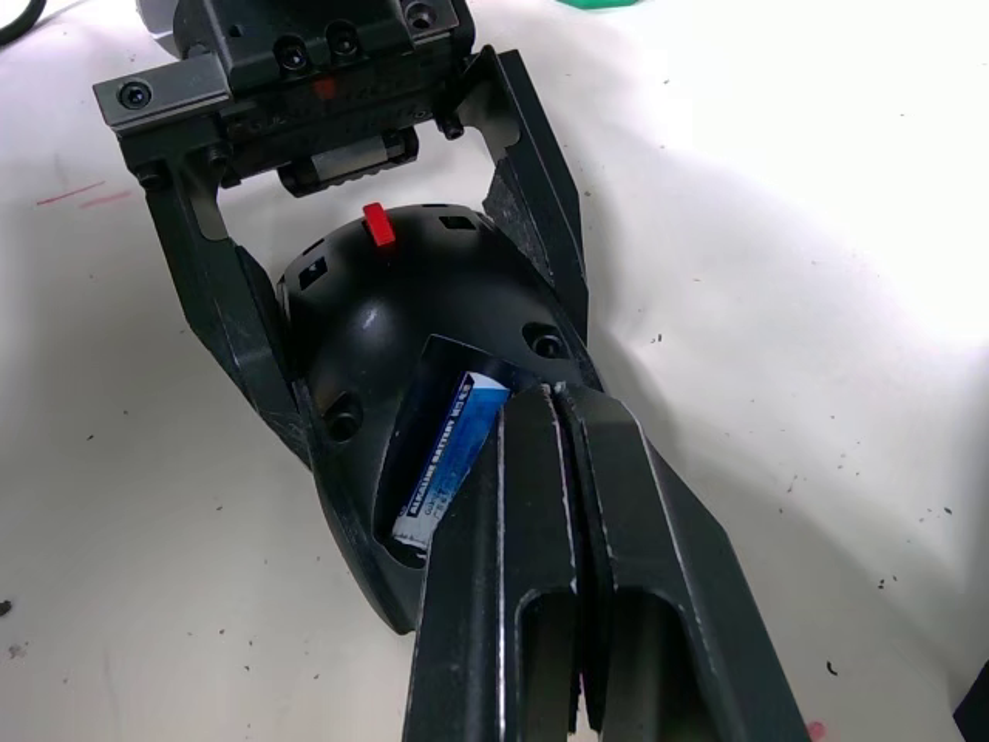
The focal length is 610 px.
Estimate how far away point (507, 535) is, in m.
0.06
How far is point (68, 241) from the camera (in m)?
0.18
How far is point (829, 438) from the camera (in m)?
0.12
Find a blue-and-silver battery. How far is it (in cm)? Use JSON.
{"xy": [448, 455], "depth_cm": 10.7}
